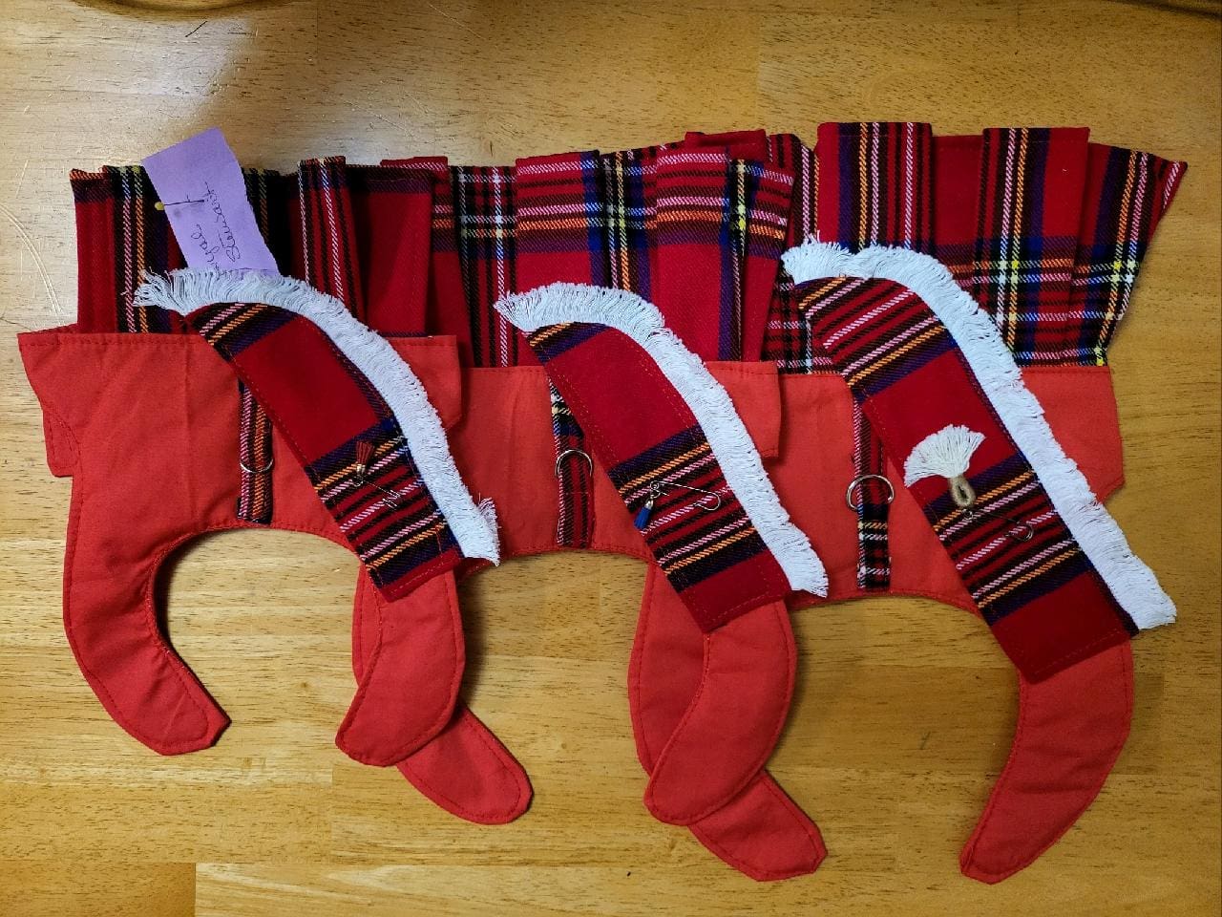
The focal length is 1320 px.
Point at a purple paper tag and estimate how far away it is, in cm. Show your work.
Pixel: (209, 204)
Opposite edges: (176, 143), (244, 269)
Apparent span = √((244 - 176)² + (269 - 143)²) = 143 px
True span ≈ 6.5 cm
Depth = focal length × true span / apparent span = 1320 × 6.5 / 143 = 60.0 cm
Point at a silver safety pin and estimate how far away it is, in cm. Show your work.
Pixel: (662, 490)
Opposite edges: (637, 511), (720, 494)
Apparent span = √((720 - 637)² + (511 - 494)²) = 85 px
True span ≈ 3.9 cm
Depth = focal length × true span / apparent span = 1320 × 3.9 / 85 = 60.6 cm
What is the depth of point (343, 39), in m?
0.649
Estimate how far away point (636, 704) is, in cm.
63.8
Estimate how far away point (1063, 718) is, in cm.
63.5
